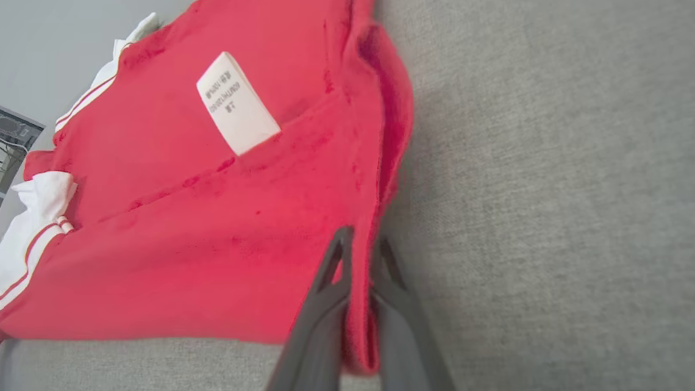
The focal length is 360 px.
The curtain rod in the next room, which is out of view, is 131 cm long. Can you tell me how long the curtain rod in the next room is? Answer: 131 cm
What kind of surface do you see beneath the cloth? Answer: A plain grey, fabric-like surface.
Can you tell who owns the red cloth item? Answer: No, I can't tell from the photo who owns it.
So how far away from us is pixel column 369, row 202 in this picture? A rough figure will do. Write numbers in words. Answer: ten centimetres
What's the depth to the garment at column 218, row 203? A rough figure will do. Write numbers in words. Answer: fifteen centimetres
quick check: pixel column 582, row 28 or pixel column 664, row 191 closer to cam? Answer: pixel column 664, row 191
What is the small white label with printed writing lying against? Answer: It is lying against the red fabric.
Who's farther from the camera here, pixel column 186, row 45 or pixel column 497, row 50? Answer: pixel column 186, row 45
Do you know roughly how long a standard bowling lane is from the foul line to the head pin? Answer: About 18.3 metres (60 feet).
